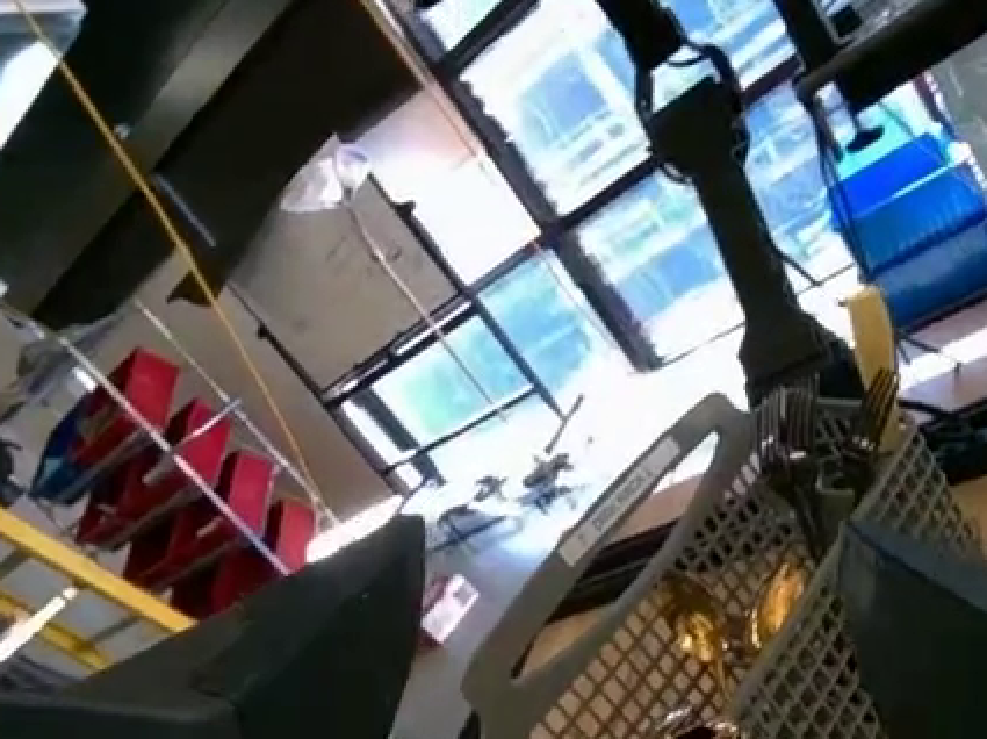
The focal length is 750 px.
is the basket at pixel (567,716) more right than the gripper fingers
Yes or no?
No.
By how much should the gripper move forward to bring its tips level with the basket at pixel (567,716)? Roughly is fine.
9 inches.
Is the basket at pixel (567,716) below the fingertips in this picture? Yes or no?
Yes.
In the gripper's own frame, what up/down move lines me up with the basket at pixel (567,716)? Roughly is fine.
Down 9 inches.
